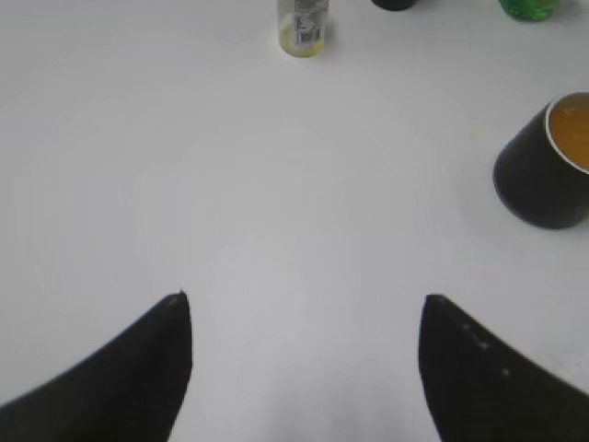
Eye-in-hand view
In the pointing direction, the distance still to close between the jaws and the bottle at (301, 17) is 38.6 cm.
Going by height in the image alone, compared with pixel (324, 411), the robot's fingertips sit higher.
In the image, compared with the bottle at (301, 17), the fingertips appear lower.
